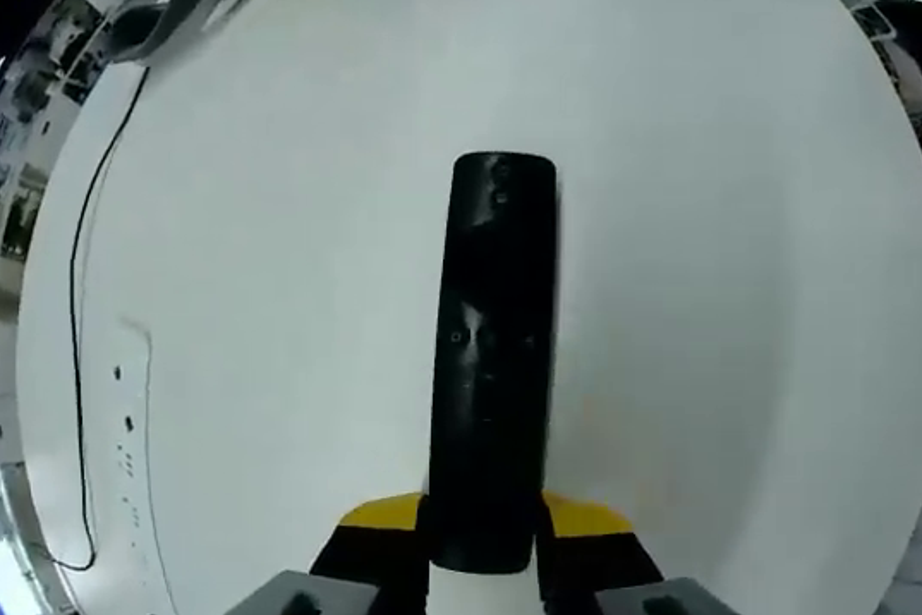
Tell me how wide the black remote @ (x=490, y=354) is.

Approx. 3.6 cm

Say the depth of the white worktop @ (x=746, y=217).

Approx. 12.8 cm

